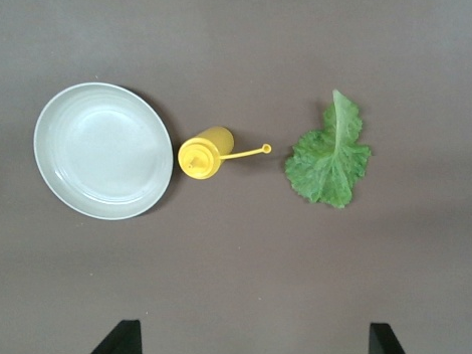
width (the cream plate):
199 mm.
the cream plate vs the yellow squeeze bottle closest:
The yellow squeeze bottle.
